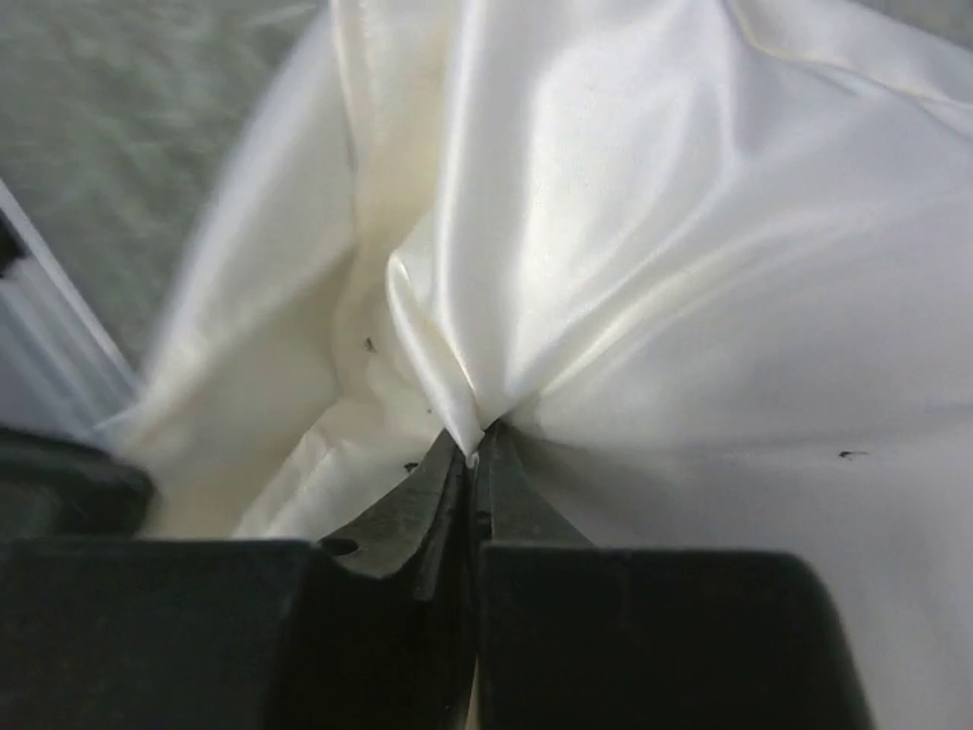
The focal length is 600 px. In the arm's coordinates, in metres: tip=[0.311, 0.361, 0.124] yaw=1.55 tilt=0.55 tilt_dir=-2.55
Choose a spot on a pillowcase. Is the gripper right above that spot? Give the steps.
Pillowcase: pixel (654, 228)
Spot straight below the gripper: (577, 300)
Error right in the picture ≈ 0.033 m
Error up in the picture ≈ 0.045 m
Picture right, in the arm's axes = (cos(yaw), sin(yaw)) = (cos(1.55), sin(1.55)) = (0.021, 1.000)
Picture up, in the arm's axes = (-sin(yaw), cos(yaw)) = (-1.000, 0.021)
Move = error right × picture right + error up × picture up = 0.033 × (0.021, 1.000) + 0.045 × (-1.000, 0.021) = (-0.044, 0.034) m
New position = tip + move = (0.311, 0.361) + (-0.044, 0.034) = (0.267, 0.395) m
Distance to move = √((-0.044)² + 0.034²) = 0.056 m
Lined up (within 0.02 m)? 0.056 ≥ 0.02, so no
